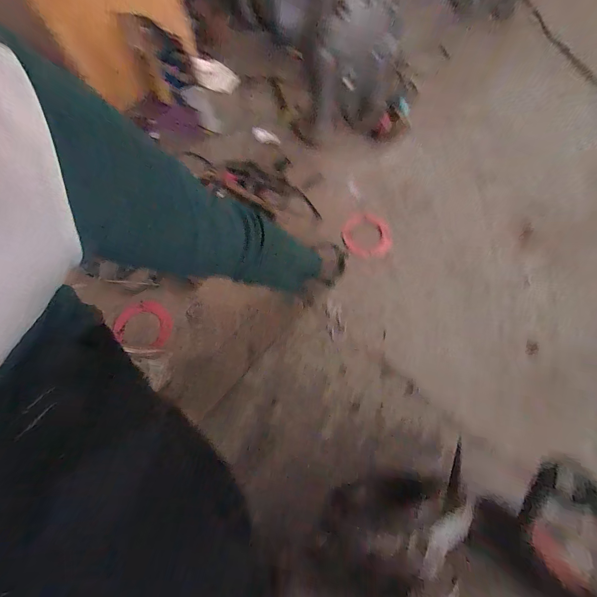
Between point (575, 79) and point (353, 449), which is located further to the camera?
point (575, 79)

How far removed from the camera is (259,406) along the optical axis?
0.642 meters

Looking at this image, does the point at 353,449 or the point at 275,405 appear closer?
the point at 353,449

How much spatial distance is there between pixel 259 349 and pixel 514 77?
151.2 cm

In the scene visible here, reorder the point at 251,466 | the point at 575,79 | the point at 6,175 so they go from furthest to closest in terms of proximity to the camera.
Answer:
the point at 575,79, the point at 251,466, the point at 6,175

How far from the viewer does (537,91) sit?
40.49 inches

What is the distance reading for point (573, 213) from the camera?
795mm

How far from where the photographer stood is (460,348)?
2.357 ft

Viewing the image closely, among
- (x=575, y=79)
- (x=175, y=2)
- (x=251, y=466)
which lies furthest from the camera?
(x=575, y=79)

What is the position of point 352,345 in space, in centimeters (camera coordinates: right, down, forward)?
(14.8, 12.9, 70.4)

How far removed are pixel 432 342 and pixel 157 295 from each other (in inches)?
30.99

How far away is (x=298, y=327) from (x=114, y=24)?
1022 mm

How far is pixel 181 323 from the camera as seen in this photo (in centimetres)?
71.8

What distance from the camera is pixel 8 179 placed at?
13.4 centimetres

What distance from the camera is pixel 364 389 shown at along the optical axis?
0.652 m

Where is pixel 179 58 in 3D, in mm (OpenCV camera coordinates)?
(-401, -813, 865)

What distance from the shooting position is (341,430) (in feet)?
1.962

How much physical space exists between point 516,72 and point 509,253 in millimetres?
831

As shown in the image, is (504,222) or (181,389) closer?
(181,389)

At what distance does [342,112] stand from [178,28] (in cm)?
59.2

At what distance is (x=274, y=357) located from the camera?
71.6 centimetres

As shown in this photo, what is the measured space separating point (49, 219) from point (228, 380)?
0.580m

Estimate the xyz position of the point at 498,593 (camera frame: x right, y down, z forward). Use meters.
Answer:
(0.225, 0.332, 0.288)
